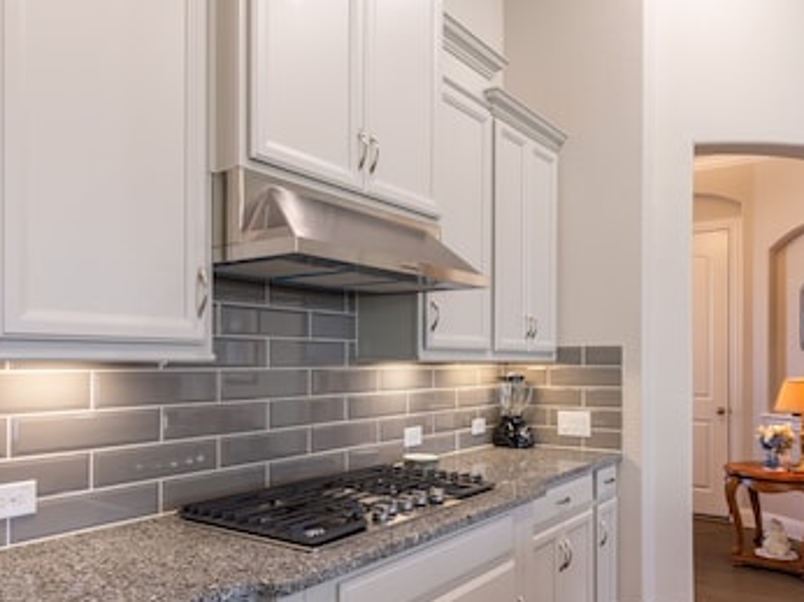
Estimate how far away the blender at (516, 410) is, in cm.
344.3
